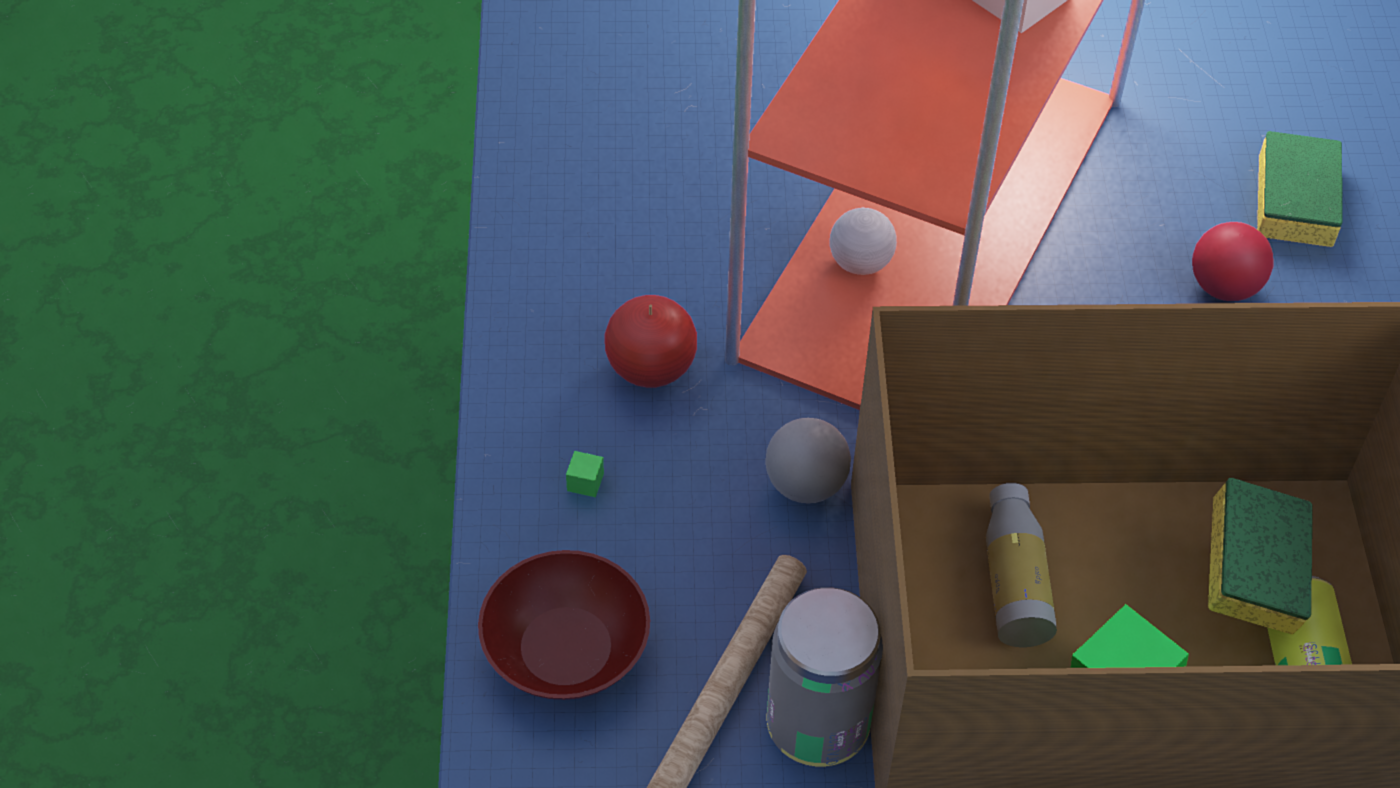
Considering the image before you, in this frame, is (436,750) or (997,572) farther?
(436,750)

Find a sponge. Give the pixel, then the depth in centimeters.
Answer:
(1261,556), 152.1 centimeters

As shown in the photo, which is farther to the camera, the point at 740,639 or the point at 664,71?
the point at 664,71

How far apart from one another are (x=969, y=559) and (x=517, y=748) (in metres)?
0.378

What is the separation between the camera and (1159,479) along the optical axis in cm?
166.2

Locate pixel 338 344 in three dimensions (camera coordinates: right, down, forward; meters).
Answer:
(-0.438, -0.060, 2.536)

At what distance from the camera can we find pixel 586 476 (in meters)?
1.636

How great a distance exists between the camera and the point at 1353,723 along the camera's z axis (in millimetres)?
1370

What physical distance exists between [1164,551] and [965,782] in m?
0.305

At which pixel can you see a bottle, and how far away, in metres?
(1019, 570), 1.562 metres

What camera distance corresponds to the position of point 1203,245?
1.754 meters

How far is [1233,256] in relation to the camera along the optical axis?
5.693ft

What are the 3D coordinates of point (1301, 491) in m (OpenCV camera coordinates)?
(0.477, 0.077, 1.662)

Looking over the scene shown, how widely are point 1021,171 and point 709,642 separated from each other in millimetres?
556

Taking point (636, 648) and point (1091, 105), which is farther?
point (1091, 105)

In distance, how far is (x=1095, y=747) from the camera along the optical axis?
4.557 ft

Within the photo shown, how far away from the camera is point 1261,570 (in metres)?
1.514

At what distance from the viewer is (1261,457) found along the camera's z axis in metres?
1.641

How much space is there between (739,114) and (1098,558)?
1.466ft
